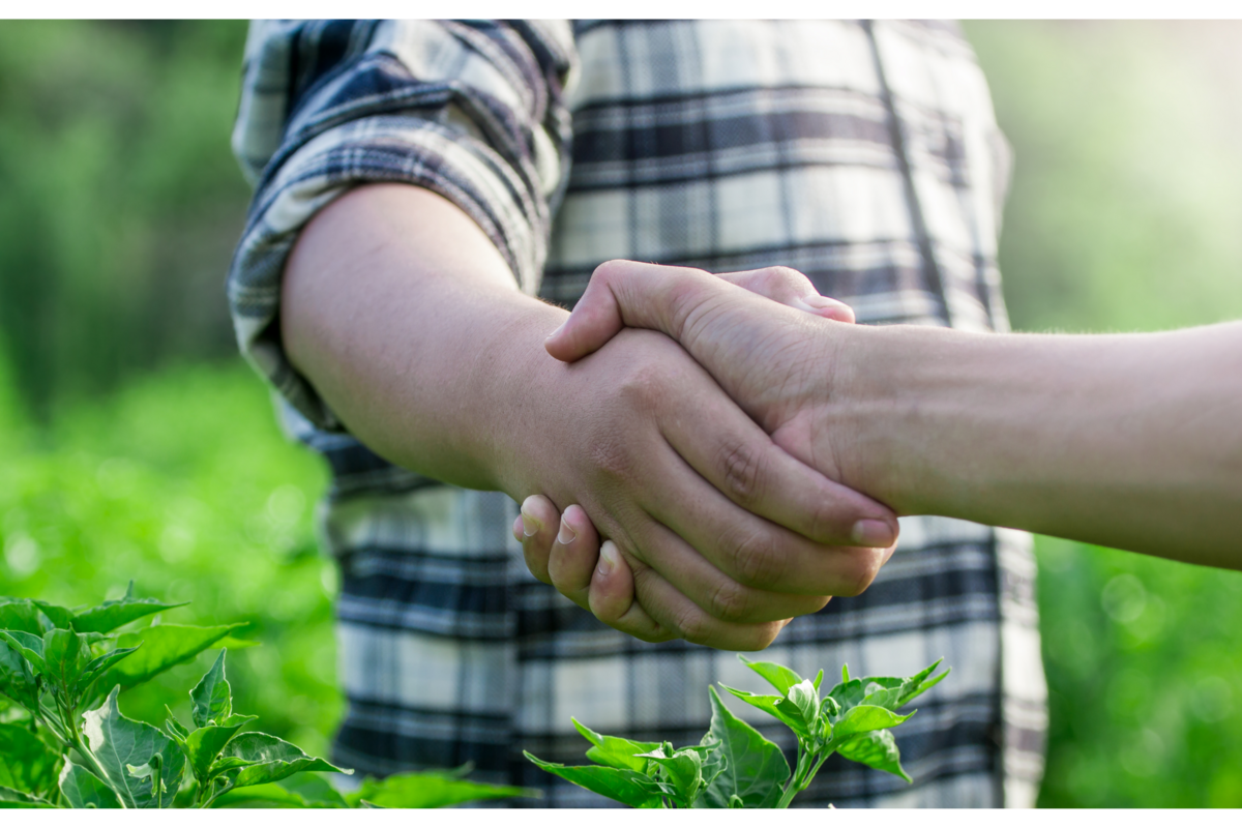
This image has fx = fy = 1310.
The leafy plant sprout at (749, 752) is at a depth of 17.9 inches.
